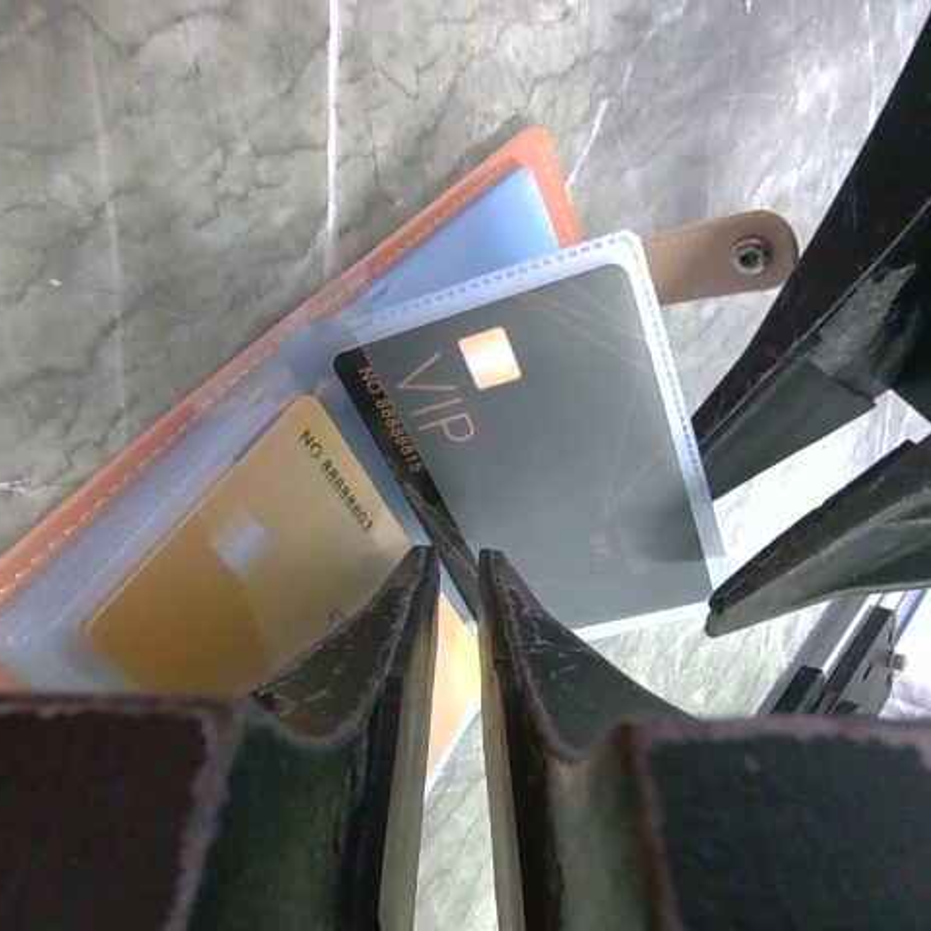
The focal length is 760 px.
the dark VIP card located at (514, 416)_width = 5.2 cm.
